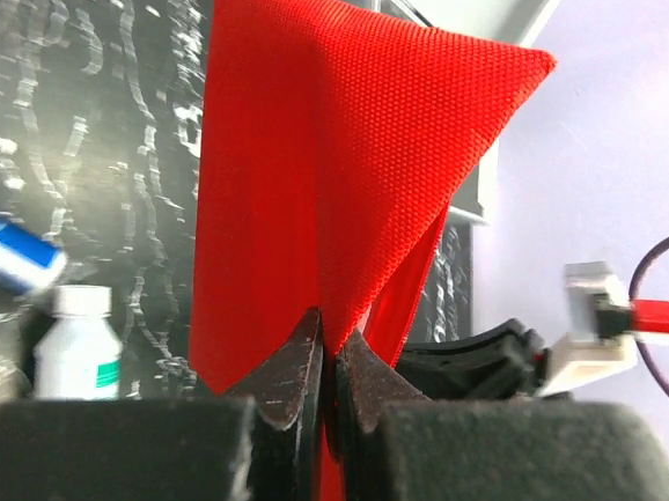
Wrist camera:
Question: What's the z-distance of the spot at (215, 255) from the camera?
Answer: Approx. 6.7 in

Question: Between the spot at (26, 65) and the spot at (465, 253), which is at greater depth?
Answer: The spot at (465, 253)

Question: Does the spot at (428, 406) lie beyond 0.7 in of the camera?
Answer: Yes

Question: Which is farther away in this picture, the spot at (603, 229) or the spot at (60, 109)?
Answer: The spot at (603, 229)

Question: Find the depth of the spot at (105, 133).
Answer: Approx. 12.3 in

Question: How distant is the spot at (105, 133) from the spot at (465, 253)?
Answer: Approx. 23.4 in

